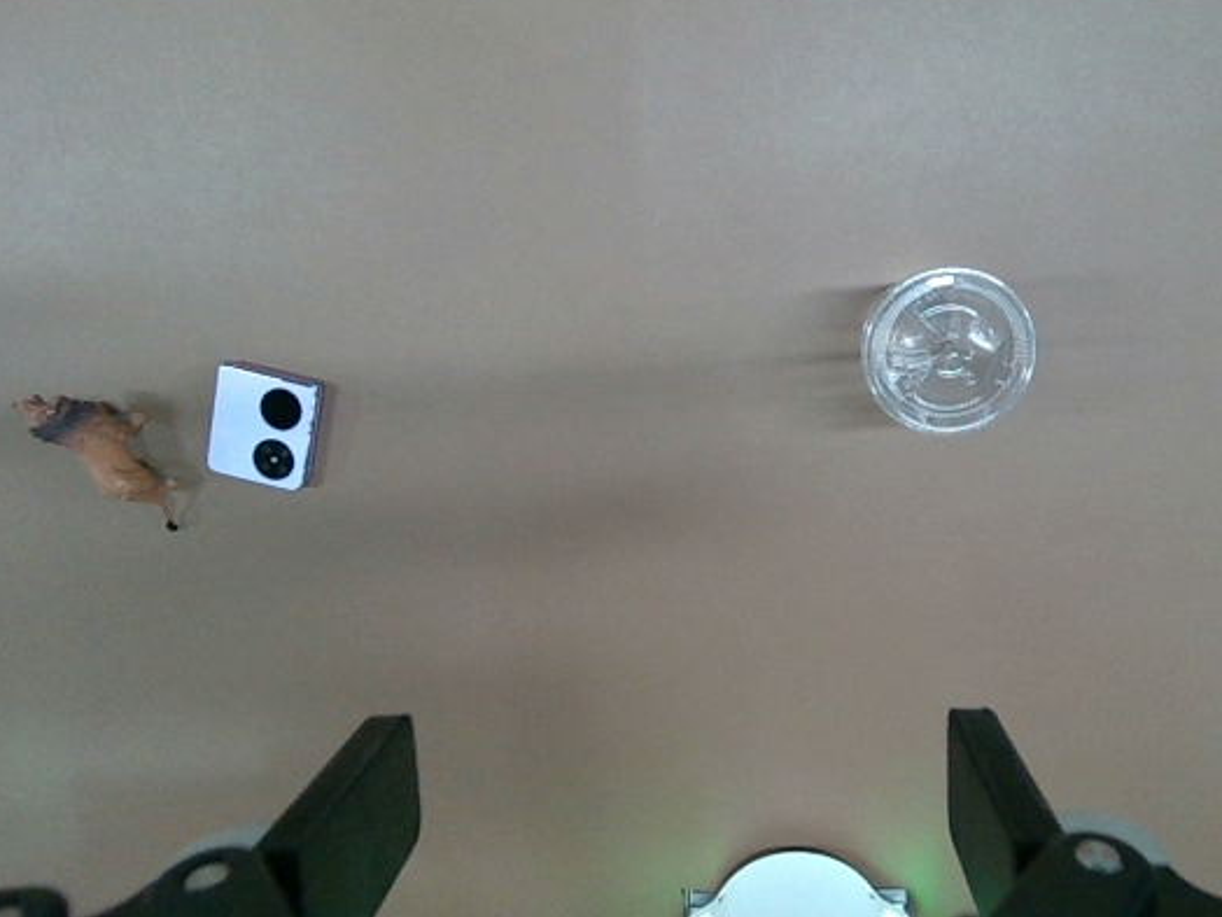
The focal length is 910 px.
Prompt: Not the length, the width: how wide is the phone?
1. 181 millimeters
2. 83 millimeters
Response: 2

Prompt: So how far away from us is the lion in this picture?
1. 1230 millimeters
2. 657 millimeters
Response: 2

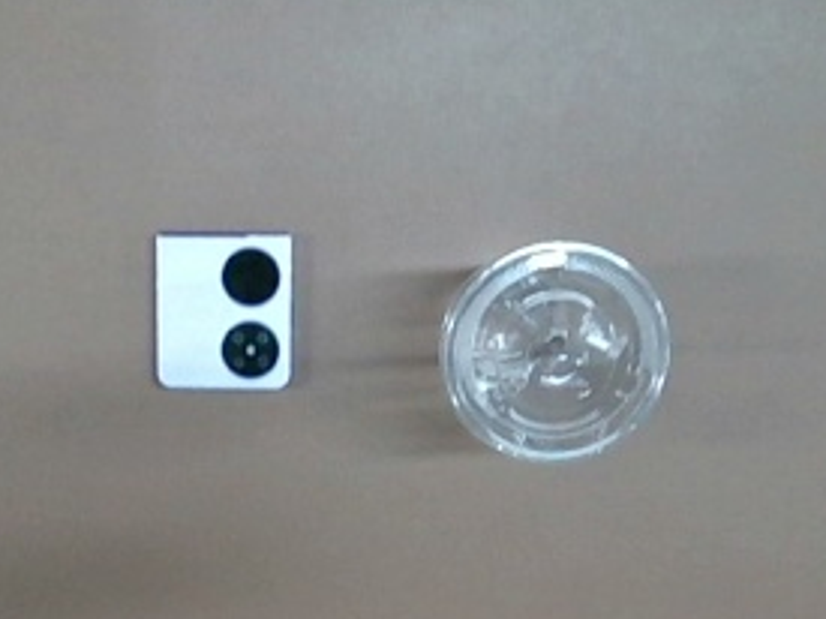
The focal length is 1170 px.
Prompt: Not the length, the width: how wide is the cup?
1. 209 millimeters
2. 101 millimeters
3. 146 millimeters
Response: 2

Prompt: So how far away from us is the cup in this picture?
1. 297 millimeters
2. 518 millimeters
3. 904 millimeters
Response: 2

